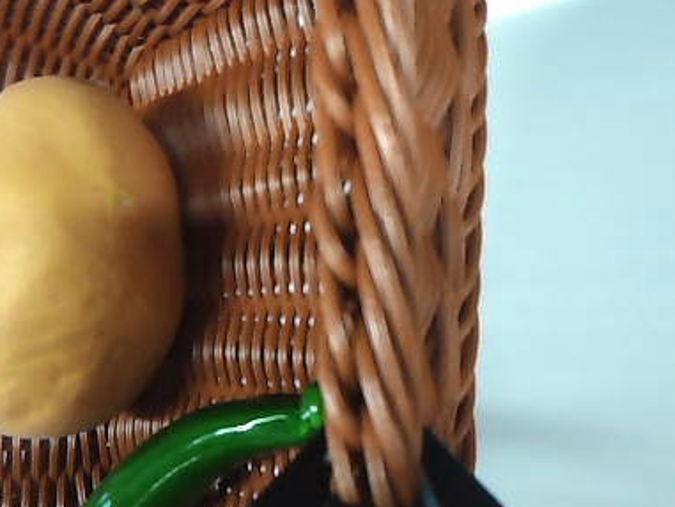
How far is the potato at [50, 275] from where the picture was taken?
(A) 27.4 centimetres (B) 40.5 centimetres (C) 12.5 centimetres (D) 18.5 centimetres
D

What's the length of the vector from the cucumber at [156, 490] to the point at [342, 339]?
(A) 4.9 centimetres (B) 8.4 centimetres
B

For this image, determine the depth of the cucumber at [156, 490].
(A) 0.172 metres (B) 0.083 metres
A

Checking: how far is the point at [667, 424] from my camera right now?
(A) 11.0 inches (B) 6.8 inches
A

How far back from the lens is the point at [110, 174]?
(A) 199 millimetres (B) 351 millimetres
A

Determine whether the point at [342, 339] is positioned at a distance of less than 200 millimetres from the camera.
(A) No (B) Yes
B

